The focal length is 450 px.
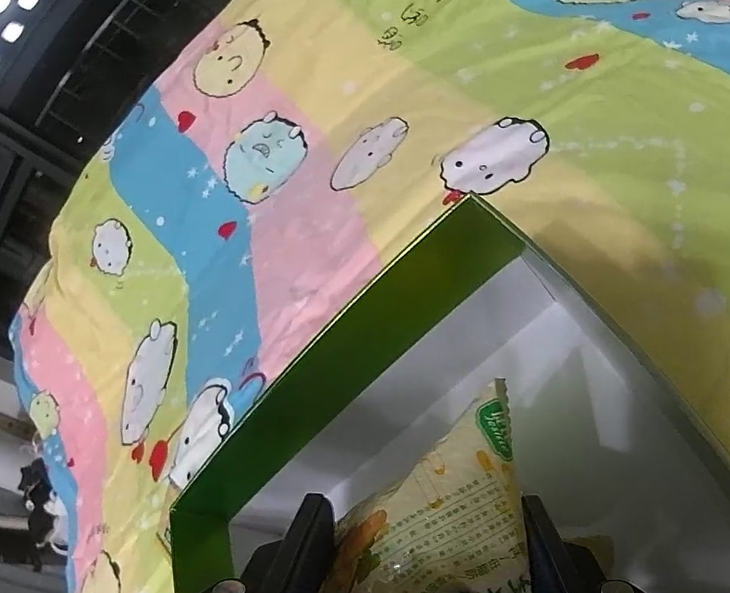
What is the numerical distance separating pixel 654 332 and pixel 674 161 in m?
0.098

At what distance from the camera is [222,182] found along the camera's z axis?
51.5 cm

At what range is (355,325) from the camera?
6.44 inches

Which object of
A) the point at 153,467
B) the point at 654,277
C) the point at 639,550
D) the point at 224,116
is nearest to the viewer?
the point at 639,550

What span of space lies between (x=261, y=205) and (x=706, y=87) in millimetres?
437

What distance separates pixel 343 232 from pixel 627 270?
0.693 feet

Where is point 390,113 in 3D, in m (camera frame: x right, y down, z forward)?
(0.019, -0.171, 0.391)

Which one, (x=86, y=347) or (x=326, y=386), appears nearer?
(x=326, y=386)

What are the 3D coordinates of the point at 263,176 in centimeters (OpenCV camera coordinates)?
(-11.9, -14.2, 50.5)

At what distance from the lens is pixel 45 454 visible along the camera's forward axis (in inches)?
23.18

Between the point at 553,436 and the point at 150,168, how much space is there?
1.848ft

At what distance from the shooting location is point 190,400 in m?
0.396

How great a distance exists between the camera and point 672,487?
0.109 metres

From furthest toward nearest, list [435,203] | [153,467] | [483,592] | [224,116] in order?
[224,116], [153,467], [435,203], [483,592]

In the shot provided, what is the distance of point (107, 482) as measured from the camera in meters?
0.486

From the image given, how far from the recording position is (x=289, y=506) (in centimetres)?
21.6

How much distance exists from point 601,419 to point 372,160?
0.932 feet

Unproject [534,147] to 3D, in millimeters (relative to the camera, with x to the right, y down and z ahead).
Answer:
(95, -92, 242)

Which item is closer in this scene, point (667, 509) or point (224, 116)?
point (667, 509)

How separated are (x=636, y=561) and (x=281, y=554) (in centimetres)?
11.1

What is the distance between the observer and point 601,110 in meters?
0.226

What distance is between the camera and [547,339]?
0.566 feet

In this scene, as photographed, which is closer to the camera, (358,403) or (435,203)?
(358,403)
